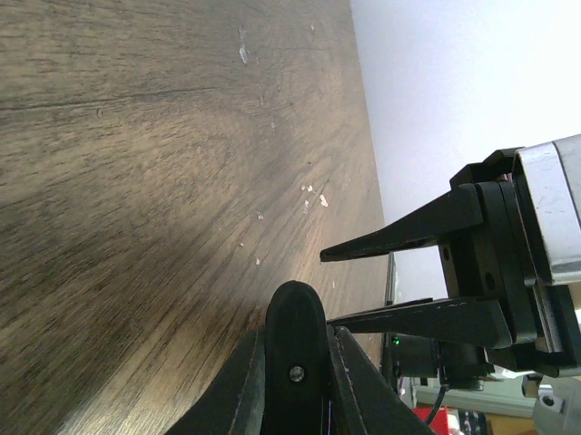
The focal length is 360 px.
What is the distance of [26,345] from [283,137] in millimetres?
181

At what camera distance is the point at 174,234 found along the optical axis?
118 mm

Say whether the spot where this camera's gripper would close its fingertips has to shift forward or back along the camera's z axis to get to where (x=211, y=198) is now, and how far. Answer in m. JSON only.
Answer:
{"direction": "forward", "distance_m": 0.046}

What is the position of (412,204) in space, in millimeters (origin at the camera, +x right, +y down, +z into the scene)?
(251, -35, 752)

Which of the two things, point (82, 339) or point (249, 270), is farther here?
point (249, 270)

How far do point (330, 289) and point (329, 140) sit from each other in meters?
0.145

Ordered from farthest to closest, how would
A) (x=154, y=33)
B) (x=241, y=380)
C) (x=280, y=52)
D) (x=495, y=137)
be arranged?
1. (x=495, y=137)
2. (x=280, y=52)
3. (x=154, y=33)
4. (x=241, y=380)

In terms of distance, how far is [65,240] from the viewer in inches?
3.22

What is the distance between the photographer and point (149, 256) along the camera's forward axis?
106 millimetres

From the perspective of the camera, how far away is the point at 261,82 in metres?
0.203

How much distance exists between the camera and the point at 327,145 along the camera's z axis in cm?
33.6

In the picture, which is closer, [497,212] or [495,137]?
[497,212]

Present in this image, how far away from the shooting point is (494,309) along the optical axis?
14.8cm

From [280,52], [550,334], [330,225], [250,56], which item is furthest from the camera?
[330,225]

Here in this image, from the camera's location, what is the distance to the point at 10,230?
7.1cm

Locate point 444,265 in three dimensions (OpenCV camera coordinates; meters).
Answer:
(0.090, 0.027, 0.212)

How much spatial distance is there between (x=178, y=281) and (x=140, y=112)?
5.5cm

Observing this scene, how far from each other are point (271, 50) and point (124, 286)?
18.1 cm

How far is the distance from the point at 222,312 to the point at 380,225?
55.5 centimetres

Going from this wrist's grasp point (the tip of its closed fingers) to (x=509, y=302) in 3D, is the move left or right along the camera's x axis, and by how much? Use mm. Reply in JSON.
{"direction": "right", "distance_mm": 90}

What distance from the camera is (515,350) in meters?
0.159

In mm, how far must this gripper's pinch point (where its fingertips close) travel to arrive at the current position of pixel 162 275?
48

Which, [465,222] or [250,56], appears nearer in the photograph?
[465,222]

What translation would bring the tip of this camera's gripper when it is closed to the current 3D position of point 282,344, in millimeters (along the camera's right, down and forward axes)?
(-3, -7, -17)

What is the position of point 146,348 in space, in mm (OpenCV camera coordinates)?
(-42, 37, 101)

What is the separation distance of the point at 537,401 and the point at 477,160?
709 mm

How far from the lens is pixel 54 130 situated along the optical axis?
82mm
